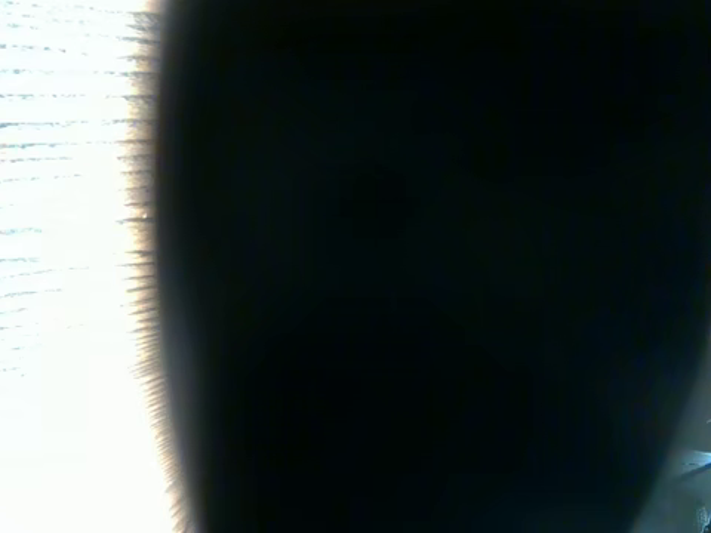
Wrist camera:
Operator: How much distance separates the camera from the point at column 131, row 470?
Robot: The point at column 131, row 470 sits about 23.0 cm away.
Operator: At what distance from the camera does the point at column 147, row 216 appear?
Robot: I'd say 18.4 cm.
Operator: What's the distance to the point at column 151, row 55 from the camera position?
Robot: The camera is 16.0 cm from the point at column 151, row 55.
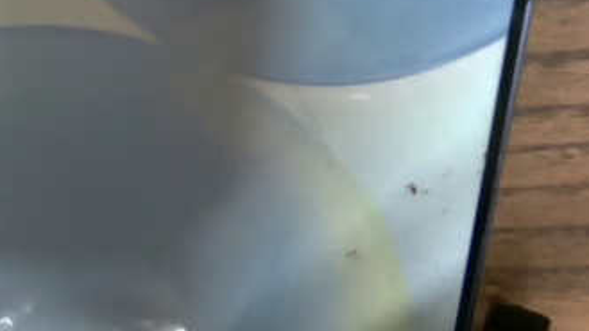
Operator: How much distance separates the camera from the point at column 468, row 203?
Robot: The point at column 468, row 203 sits about 7.7 cm away.
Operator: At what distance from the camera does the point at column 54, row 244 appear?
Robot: I'd say 7.2 cm.
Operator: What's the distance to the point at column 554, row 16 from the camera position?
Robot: The camera is 8.3 cm from the point at column 554, row 16.
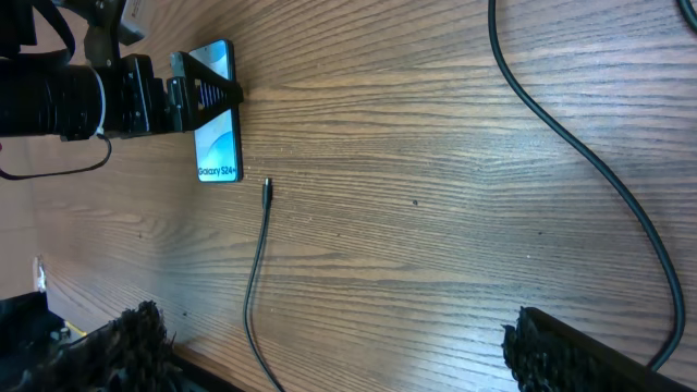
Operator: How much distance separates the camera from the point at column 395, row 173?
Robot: The point at column 395, row 173 sits about 29.7 cm away.
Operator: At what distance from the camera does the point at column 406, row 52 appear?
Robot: I'd say 28.0 cm.
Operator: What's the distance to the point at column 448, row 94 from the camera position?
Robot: The camera is 26.6 cm from the point at column 448, row 94.
